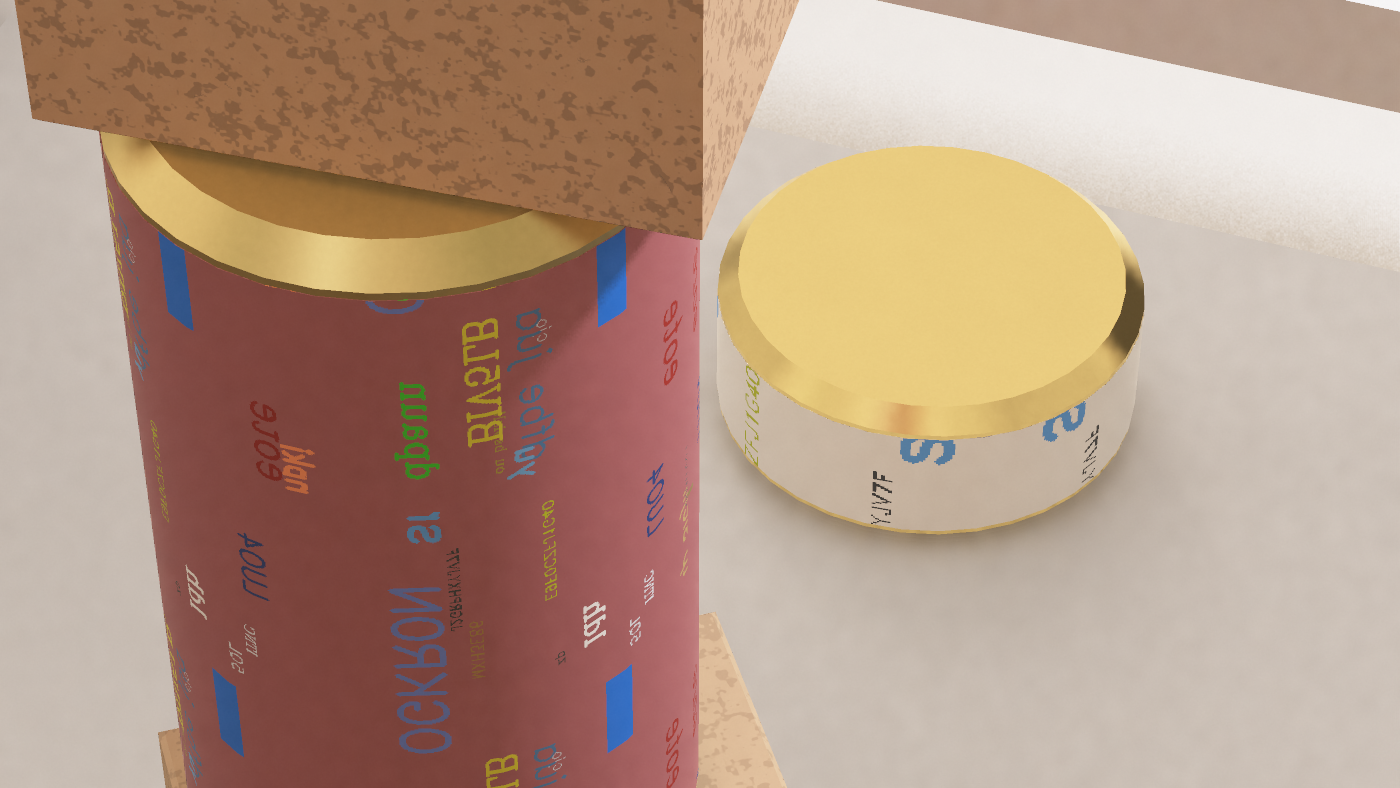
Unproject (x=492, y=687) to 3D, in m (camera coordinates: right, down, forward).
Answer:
(-0.024, 0.034, 0.459)

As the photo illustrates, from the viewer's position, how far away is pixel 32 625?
30.32 inches

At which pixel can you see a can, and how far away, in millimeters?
(928, 339), 777 millimeters

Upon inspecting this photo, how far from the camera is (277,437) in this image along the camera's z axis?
433mm

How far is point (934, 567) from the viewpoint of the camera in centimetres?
78.2

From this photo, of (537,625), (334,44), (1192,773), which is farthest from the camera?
(1192,773)

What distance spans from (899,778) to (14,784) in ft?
0.54

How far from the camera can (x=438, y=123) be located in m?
0.41

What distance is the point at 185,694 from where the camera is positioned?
1.590 feet

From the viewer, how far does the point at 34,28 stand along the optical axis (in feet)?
1.37

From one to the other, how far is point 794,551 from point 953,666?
43 millimetres

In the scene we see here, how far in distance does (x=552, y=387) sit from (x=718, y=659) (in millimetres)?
114

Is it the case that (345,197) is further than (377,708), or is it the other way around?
(377,708)

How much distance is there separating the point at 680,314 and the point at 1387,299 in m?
0.42

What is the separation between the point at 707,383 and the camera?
81.9 centimetres

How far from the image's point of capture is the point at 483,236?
416mm

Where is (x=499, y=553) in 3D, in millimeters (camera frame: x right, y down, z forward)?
(-22, 18, 444)

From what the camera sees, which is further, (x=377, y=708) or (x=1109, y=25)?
(x=1109, y=25)
